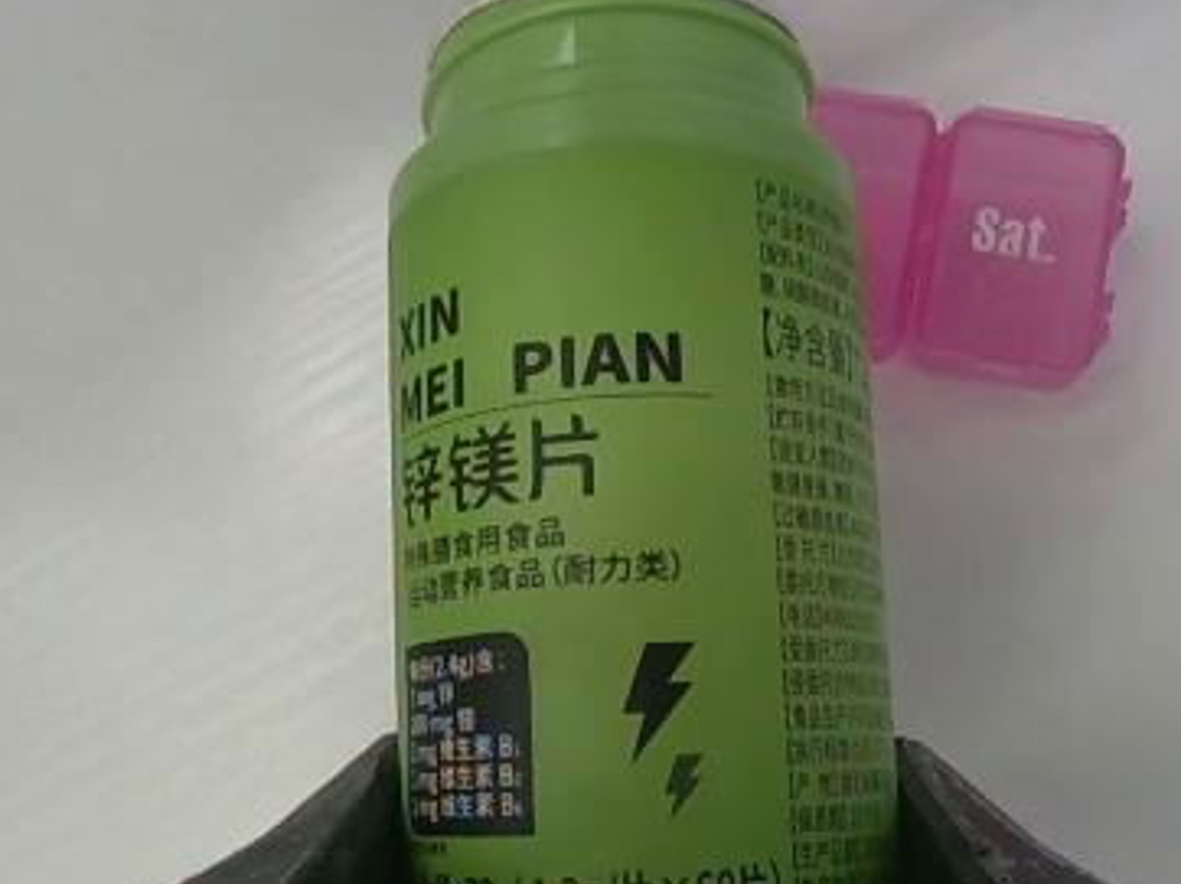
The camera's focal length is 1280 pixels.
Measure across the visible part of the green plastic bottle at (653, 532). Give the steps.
Real size: about 4.5 cm
Opposite edges: (397, 540), (877, 526)
Size in pixels = sqrt((877 - 397)^2 + (540 - 526)^2) = 480 px
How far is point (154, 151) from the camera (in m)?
0.232
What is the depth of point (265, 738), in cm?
21.3
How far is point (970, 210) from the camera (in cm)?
19.2
